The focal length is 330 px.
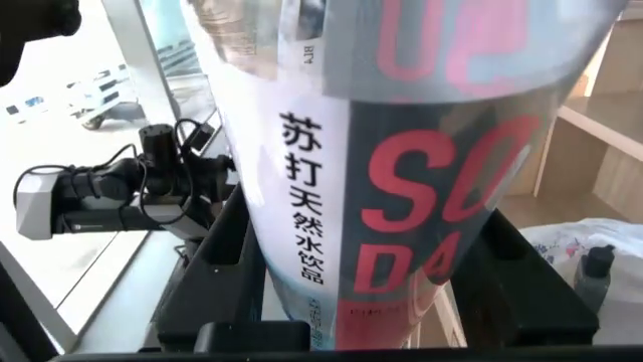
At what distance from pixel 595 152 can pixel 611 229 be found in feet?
1.233

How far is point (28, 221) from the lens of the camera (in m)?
0.530

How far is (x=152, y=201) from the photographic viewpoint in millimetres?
535

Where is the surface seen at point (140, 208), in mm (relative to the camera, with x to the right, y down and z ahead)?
(-301, 46, 536)

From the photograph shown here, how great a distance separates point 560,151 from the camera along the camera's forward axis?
2.631 feet

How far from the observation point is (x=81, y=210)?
0.543m

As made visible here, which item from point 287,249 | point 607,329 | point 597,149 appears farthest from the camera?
point 597,149

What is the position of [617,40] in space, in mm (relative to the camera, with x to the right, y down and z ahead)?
(614, -292, 690)

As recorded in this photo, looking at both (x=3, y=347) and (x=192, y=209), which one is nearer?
(x=3, y=347)

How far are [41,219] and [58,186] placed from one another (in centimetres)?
6.5

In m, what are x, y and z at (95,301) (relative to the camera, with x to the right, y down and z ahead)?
(-0.977, 0.518, 1.395)

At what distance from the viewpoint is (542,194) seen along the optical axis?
2.779 feet

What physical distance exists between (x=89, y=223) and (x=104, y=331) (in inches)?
40.48

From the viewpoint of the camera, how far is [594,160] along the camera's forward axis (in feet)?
2.650

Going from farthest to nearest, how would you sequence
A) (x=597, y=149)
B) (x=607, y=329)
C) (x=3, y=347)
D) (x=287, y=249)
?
(x=597, y=149)
(x=607, y=329)
(x=3, y=347)
(x=287, y=249)

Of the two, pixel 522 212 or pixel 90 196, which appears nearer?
pixel 90 196

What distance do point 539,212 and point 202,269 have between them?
0.918 metres

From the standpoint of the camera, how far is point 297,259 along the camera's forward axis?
7.5cm

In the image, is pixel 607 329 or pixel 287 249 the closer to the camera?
pixel 287 249

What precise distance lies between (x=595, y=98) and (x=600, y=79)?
4.1 centimetres

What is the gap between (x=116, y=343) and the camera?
49.14 inches

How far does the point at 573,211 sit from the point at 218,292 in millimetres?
953

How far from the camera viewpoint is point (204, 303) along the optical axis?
7.2 centimetres
